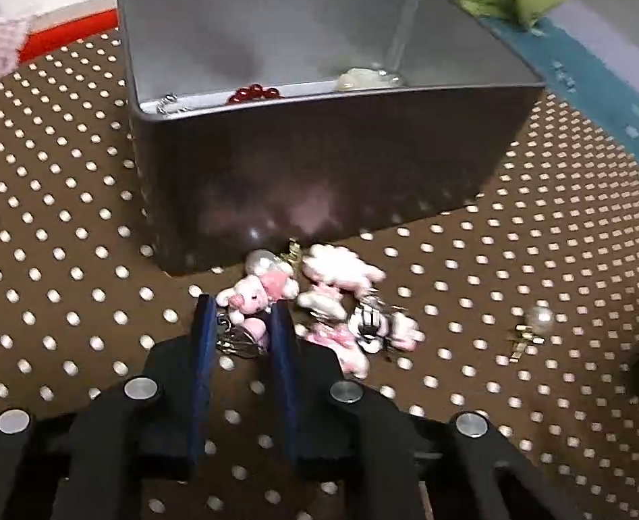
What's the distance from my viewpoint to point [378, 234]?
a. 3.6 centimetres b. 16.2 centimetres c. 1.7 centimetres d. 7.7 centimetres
b.
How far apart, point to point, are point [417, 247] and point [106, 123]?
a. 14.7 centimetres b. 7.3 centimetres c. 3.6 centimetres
a.
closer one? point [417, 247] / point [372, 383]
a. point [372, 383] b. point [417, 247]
a.
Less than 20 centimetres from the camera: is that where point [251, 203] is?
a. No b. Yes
b.
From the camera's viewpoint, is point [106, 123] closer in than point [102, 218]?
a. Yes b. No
b.
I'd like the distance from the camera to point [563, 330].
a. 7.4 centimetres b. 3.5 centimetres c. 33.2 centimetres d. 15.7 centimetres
d.
